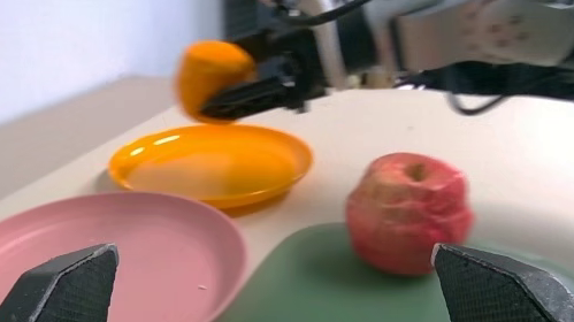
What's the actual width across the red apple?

approx. 7.3 cm

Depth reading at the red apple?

approx. 26.0 cm

